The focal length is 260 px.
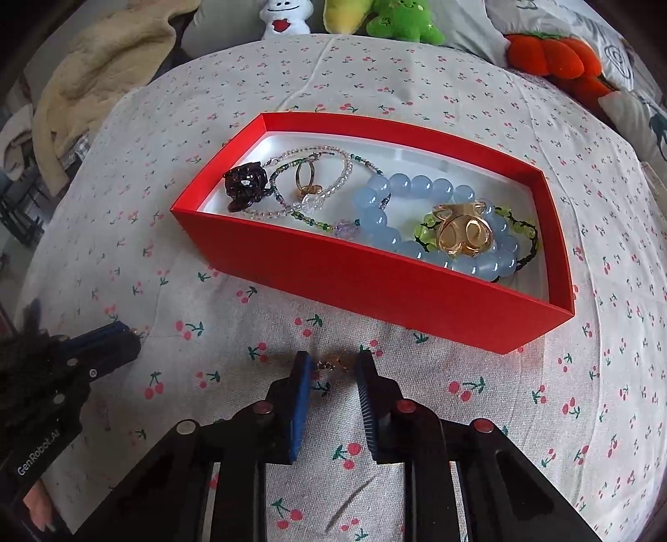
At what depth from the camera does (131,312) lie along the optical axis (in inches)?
5.28

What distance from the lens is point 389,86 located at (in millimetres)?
221

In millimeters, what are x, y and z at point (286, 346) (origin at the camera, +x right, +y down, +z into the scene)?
(-24, 27, 125)

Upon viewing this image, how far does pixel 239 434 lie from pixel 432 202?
125 mm

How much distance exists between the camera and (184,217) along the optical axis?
0.332 ft

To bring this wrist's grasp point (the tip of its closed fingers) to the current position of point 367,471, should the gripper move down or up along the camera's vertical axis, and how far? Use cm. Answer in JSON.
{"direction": "down", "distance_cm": 4.6}

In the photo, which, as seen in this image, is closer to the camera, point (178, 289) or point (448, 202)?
point (448, 202)

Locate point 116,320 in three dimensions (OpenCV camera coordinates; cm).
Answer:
(-15.4, 1.9, 13.3)

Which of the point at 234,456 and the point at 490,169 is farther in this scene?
the point at 490,169

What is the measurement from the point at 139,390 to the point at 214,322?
6.7 centimetres

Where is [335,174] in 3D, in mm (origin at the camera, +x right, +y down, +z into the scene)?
(1, -63, 126)

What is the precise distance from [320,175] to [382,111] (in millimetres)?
133

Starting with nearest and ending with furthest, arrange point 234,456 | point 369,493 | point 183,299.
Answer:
point 234,456 < point 369,493 < point 183,299

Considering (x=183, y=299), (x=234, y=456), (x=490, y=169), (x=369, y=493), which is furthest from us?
(x=183, y=299)

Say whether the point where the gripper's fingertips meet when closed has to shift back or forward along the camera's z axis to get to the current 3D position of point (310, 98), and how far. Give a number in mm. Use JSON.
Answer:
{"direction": "forward", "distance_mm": 86}

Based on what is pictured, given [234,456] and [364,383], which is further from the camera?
[364,383]

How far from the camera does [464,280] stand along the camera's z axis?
2.93 inches

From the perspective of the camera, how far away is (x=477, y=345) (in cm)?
11.3

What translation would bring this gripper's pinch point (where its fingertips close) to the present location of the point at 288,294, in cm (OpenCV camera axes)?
(-2.6, -3.6, 0.7)

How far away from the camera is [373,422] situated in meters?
0.073

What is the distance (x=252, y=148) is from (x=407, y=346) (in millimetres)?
145

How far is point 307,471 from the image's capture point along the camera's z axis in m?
0.098

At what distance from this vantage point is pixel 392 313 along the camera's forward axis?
0.375ft

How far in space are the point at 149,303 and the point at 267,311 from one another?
0.280ft

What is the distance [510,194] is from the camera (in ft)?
0.356

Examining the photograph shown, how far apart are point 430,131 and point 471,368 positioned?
127mm

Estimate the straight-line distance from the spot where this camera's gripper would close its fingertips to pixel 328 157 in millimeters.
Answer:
113
